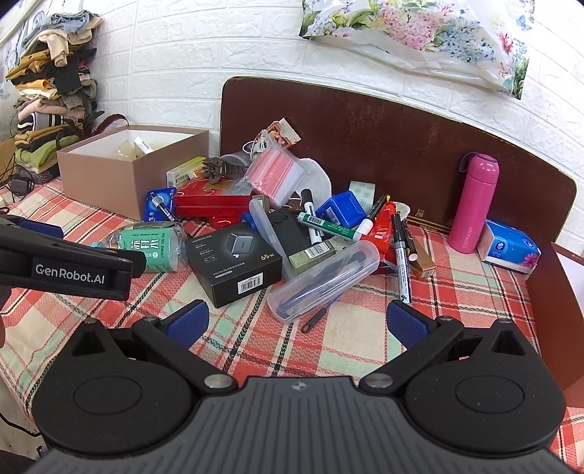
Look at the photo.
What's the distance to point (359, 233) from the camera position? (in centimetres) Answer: 37.5 cm
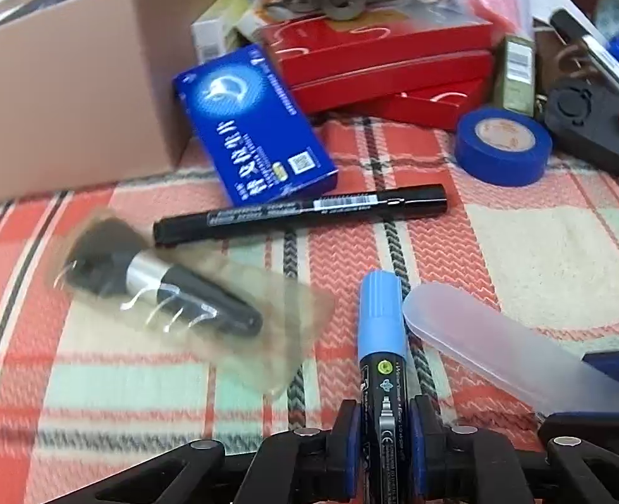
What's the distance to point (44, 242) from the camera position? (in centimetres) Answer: 24.7 cm
